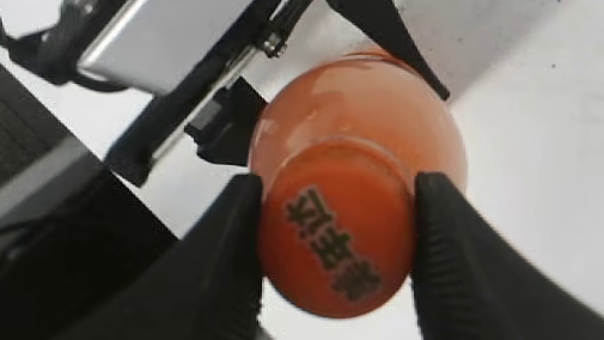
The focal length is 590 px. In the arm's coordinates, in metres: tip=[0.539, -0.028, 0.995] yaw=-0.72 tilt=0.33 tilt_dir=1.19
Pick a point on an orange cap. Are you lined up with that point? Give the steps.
Orange cap: pixel (340, 242)
Spot straight below the gripper: (340, 219)
Offset right in the image ≈ 0.002 m
Offset up in the image ≈ 0.001 m
Image right, in the arm's axes = (cos(yaw), sin(yaw)) = (cos(-0.72), sin(-0.72)) = (0.752, -0.659)
Image up, in the arm's axes = (-sin(yaw), cos(yaw)) = (0.659, 0.752)
Move = offset right × image right + offset up × image up = 0.002 × (0.752, -0.659) + 0.001 × (0.659, 0.752) = (0.002, -0.001) m
Target = tip + move = (0.539, -0.028) + (0.002, -0.001) = (0.541, -0.029) m
Distance to move = √(0.002² + (-0.001)²) = 0.002 m
Lined up (within 0.02 m)? 0.002 < 0.02, so yes
